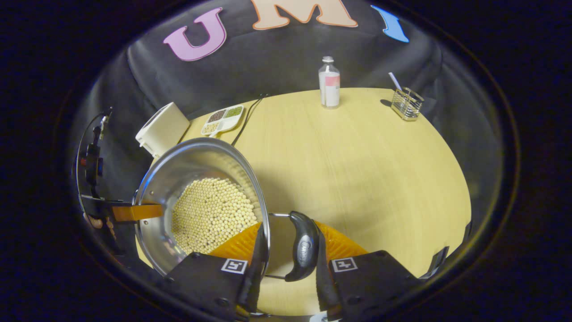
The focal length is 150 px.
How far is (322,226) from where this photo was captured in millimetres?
123

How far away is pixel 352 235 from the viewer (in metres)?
0.207

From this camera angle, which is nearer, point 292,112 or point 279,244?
point 279,244

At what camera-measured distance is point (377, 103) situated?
403mm

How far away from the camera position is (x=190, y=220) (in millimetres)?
192

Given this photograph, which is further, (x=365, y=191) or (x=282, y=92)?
(x=282, y=92)

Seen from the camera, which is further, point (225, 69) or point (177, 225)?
point (225, 69)

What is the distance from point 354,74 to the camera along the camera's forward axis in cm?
44.4

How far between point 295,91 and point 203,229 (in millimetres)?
620

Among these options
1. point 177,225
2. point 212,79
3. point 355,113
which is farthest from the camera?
point 212,79

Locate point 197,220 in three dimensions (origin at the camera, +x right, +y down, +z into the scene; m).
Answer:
(-0.148, 0.107, 0.191)

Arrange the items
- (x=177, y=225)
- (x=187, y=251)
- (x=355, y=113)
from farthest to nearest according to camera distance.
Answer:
(x=355, y=113) > (x=177, y=225) > (x=187, y=251)

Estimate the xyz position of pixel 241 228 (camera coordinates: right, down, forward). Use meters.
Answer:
(-0.063, 0.102, 0.177)

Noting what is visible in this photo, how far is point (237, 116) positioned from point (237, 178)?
13.81 inches

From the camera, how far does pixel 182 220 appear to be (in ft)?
0.633

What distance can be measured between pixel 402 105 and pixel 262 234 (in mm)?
523

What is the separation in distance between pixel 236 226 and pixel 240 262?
12.9 centimetres

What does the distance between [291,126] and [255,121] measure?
0.134m

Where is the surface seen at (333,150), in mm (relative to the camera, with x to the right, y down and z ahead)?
(110, -38, 329)

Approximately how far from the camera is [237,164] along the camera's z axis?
171 millimetres

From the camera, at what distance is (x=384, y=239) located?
7.19 inches

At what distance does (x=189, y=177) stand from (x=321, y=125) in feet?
1.172

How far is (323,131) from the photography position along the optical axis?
0.370 m
